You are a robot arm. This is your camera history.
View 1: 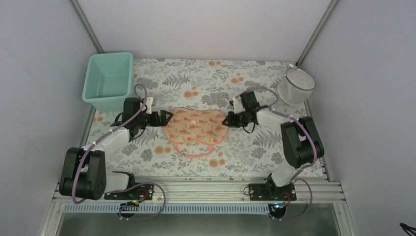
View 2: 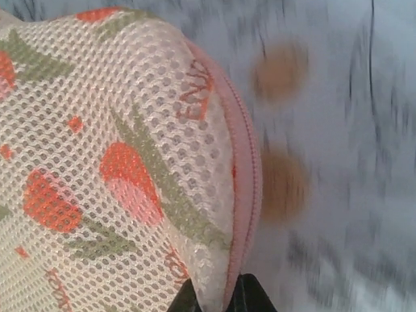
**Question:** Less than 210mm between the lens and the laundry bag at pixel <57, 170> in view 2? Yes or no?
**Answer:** Yes.

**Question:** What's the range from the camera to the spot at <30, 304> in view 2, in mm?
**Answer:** 133mm.

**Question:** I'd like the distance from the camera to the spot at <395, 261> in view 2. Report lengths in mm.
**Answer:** 100mm.

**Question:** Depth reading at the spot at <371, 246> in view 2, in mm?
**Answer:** 103mm.

